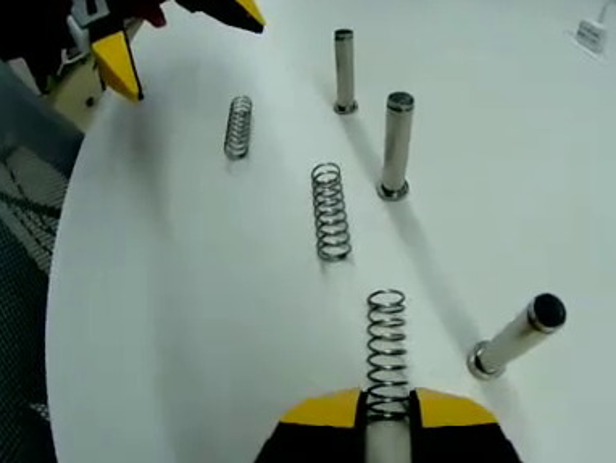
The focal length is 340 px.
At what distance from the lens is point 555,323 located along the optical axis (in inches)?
2.70

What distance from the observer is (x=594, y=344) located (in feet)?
0.35

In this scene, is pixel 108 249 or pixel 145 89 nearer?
pixel 108 249

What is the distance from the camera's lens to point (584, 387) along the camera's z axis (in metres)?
0.10

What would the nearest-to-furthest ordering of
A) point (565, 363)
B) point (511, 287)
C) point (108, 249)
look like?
1. point (565, 363)
2. point (511, 287)
3. point (108, 249)

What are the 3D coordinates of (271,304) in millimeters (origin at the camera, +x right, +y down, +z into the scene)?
(-17, 31, 147)

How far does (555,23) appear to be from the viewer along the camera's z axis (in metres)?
0.33

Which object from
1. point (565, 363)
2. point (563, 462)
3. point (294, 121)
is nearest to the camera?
point (563, 462)

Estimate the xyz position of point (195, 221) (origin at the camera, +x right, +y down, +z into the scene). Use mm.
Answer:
(-62, -5, 181)

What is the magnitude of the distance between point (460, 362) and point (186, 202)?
0.540 feet

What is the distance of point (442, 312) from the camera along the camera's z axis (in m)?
0.13

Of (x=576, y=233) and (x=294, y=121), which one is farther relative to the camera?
(x=294, y=121)

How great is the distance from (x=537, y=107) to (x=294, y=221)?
20.5 centimetres

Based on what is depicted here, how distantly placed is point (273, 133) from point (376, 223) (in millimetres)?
97

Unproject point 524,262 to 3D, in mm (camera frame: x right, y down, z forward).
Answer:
(102, 15, 138)

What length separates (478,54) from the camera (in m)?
0.26

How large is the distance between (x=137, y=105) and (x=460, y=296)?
11.88 inches

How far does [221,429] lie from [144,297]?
0.250 ft

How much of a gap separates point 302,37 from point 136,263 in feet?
0.86

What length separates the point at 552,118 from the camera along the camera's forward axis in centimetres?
19.7

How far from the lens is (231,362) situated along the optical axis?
135 mm

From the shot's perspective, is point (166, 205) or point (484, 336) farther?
point (166, 205)

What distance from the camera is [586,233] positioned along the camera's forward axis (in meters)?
0.14
